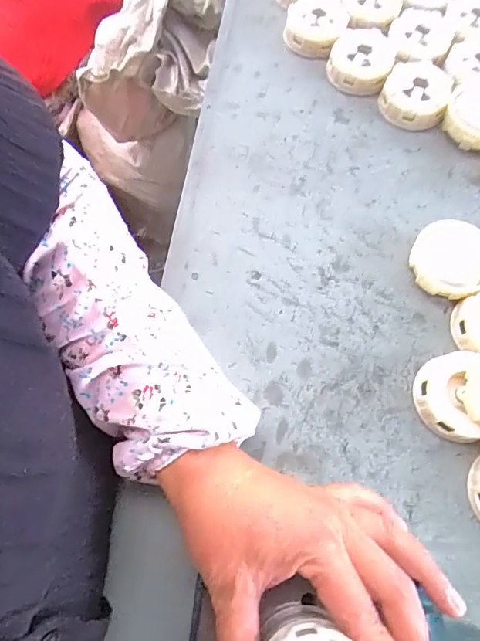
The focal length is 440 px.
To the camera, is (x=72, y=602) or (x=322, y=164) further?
(x=322, y=164)

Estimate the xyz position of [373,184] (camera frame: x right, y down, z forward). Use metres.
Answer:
(0.121, -0.124, 0.403)

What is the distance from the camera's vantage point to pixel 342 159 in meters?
0.407

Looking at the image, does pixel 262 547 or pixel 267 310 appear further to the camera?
pixel 267 310

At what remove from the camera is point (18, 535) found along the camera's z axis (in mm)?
179

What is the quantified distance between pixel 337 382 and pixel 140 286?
163mm

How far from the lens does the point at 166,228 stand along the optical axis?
77.4 cm

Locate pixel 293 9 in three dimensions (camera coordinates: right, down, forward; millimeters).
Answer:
(53, -307, 437)

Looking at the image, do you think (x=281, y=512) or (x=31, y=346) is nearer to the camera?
(x=31, y=346)

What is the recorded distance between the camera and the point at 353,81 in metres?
0.434

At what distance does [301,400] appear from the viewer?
0.331 meters

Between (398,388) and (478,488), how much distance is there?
0.083 meters

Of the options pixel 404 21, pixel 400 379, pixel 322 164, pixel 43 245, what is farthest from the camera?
pixel 404 21

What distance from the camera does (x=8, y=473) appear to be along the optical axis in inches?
6.96

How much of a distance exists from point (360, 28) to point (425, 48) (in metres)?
0.068

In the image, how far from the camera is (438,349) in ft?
1.135

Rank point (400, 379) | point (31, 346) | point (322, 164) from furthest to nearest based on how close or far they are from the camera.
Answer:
point (322, 164) → point (400, 379) → point (31, 346)

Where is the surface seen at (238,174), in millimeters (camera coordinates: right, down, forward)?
(-1, -131, 398)

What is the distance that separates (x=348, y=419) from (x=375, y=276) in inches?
4.83

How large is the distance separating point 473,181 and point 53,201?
36.1cm

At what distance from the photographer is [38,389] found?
203 millimetres

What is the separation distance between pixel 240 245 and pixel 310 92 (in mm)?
183

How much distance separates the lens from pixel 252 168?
1.316 feet
